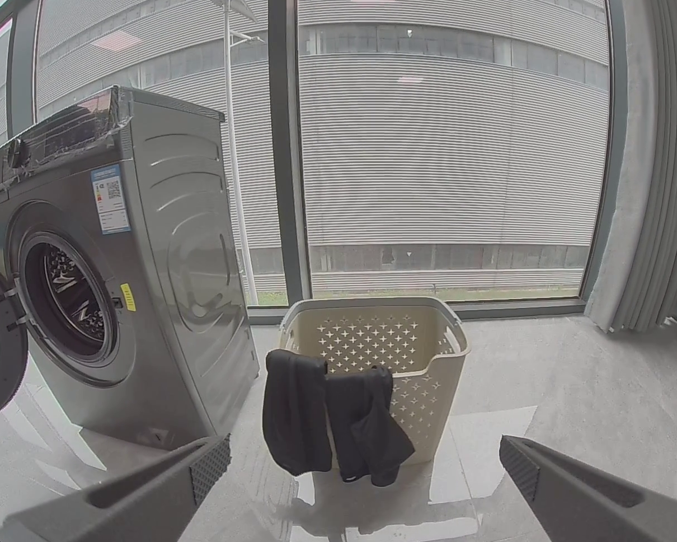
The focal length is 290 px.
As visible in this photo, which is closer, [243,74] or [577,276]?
[243,74]

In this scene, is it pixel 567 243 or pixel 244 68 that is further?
pixel 567 243

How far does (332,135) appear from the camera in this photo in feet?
3.533

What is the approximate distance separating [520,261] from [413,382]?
3.486ft

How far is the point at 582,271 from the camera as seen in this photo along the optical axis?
123.7 centimetres

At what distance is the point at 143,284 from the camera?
18.27 inches

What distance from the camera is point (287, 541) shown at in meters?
0.451

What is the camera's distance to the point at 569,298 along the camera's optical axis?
50.39 inches

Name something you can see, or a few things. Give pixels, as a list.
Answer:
- tall windows (449, 108)

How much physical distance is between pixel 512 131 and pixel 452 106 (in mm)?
283

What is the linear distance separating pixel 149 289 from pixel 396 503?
26.45 inches

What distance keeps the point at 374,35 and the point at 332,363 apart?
1.163m

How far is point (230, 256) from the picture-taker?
0.798m

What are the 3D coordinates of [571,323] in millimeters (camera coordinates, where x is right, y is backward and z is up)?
(1128, -1143, -240)

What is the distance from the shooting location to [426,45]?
3.040ft

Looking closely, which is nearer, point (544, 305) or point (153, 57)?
point (153, 57)

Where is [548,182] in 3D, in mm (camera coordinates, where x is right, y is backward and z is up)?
(927, -1090, 413)

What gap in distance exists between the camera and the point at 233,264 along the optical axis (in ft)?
2.681
